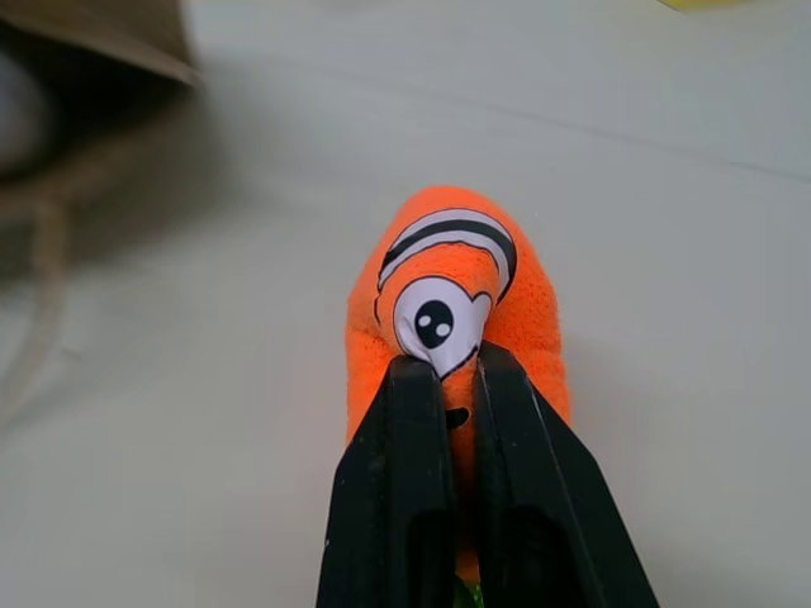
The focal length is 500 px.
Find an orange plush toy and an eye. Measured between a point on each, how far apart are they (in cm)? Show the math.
Orange plush toy: at (454, 279), depth ~ 8.9 cm
Eye: at (437, 317), depth ~ 8.7 cm
Offset across the image ~ 0.7 cm
Depth offset = 8.9 - 8.7 = 0.2 cm
Straight-line distance = sqrt(offset across the image**2 + depth offset**2) = sqrt(0.7**2 + 0.2**2) = 0.7 cm
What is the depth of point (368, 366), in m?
0.10
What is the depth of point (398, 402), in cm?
7.4
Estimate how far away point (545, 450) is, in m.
0.07
